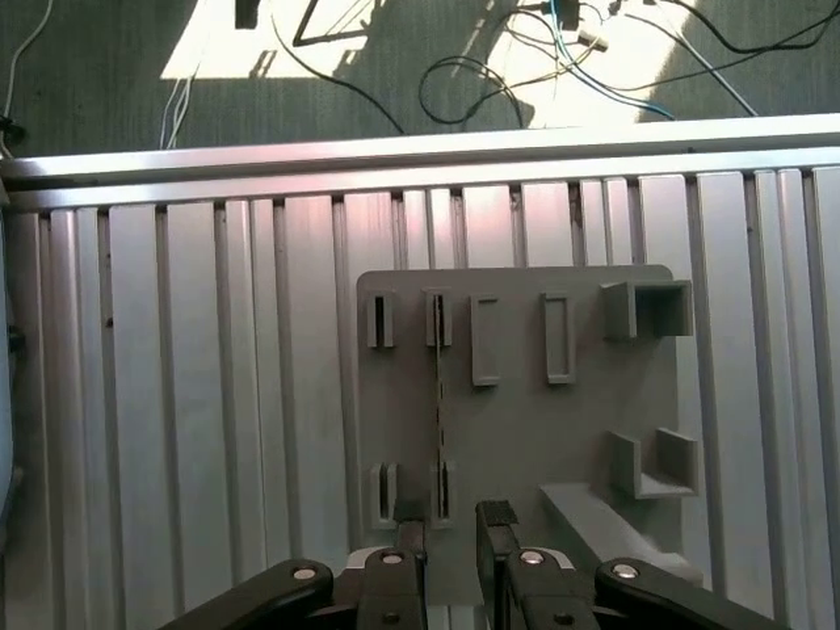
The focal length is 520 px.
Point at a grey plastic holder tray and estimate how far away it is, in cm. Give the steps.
Location: (558, 357)
Edge pixels: (358, 439), (673, 432)
Span in the image = √((673 - 358)² + (439 - 432)²) = 315 px
Real span ≈ 19.8 cm
Depth = focal length × real span / span in the image = 520 × 19.8 / 315 = 32.7 cm
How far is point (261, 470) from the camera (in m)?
0.34
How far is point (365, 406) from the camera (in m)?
0.34
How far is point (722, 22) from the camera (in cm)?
121.0
